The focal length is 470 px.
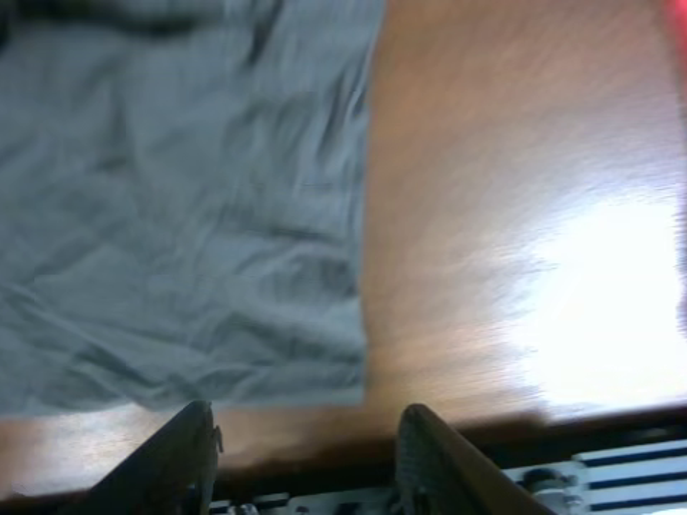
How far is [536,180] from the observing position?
274 mm

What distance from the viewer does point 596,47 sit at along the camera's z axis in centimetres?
24.9

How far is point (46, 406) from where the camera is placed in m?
0.334

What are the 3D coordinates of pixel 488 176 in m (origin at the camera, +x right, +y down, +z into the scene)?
(0.083, -0.046, 0.274)

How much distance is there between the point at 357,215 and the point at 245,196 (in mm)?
69

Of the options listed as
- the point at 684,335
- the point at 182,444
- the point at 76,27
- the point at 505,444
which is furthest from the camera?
the point at 505,444

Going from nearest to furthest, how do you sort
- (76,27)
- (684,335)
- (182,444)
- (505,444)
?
(182,444), (76,27), (684,335), (505,444)

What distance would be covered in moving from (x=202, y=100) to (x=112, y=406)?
225 mm

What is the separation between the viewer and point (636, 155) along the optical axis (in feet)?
0.879

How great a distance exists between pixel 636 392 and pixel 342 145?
25.4cm

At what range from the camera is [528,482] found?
30.9 centimetres

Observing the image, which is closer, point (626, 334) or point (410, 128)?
point (410, 128)

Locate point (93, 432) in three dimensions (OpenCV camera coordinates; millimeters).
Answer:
(-196, 138, 348)

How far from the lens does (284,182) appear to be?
0.907 ft

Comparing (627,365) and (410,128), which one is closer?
(410,128)

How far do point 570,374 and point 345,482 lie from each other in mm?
173

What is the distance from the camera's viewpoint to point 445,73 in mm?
254

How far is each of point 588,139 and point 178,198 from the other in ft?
0.784

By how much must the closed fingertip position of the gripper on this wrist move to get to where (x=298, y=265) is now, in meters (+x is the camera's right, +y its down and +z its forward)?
(-0.021, -0.030, 0.200)

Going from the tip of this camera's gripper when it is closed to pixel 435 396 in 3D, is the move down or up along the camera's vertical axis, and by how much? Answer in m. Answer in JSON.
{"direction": "down", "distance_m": 0.062}

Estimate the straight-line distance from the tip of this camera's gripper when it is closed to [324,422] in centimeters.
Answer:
25.9

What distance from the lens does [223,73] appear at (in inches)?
10.04

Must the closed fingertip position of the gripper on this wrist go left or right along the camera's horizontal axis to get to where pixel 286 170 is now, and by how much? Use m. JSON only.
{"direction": "left", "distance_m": 0.026}

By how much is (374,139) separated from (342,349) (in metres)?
0.136

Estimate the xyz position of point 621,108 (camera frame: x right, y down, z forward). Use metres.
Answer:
(0.148, -0.080, 0.259)

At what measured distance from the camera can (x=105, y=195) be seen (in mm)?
281

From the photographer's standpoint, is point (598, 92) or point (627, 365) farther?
point (627, 365)
